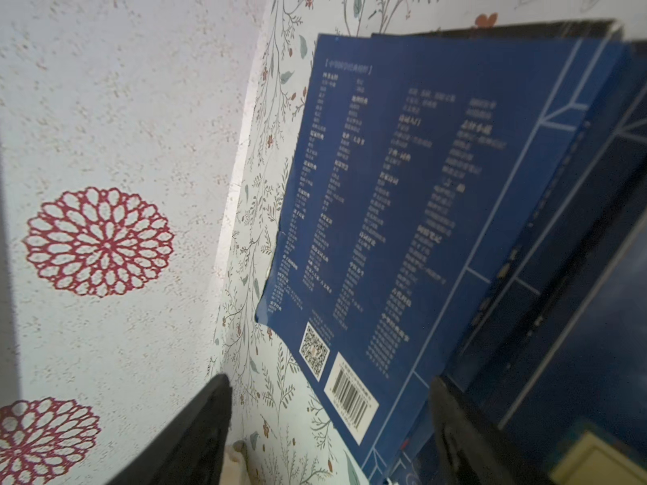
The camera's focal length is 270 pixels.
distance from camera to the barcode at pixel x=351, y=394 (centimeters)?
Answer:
14.7 centimeters
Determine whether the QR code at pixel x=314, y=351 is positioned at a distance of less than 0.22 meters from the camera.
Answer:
Yes
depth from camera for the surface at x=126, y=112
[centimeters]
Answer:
36.3 centimeters
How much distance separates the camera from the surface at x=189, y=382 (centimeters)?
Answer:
60.9 centimeters
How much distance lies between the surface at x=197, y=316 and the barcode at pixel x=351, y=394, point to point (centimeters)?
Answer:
48.5 centimeters
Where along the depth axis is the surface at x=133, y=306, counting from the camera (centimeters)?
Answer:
47.8 centimeters
